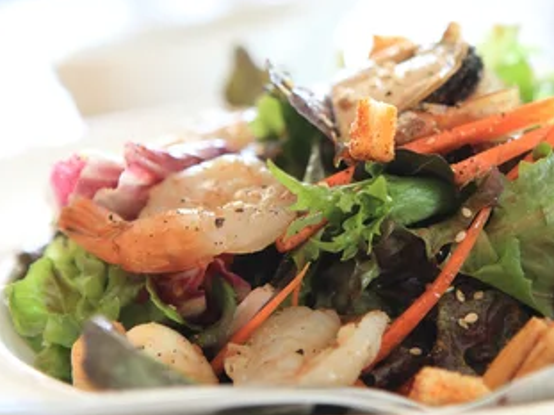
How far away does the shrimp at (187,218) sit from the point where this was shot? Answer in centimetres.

Roughly 38.1 cm.

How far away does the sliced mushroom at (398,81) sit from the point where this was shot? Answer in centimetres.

Roughly 40.9 cm.

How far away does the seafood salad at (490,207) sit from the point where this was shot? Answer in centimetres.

Roughly 39.1 cm.

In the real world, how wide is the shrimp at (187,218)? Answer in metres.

Roughly 0.021 m.

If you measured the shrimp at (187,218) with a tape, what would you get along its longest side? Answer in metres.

Roughly 0.050 m.

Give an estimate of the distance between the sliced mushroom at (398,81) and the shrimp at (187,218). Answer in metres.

Roughly 0.062 m.

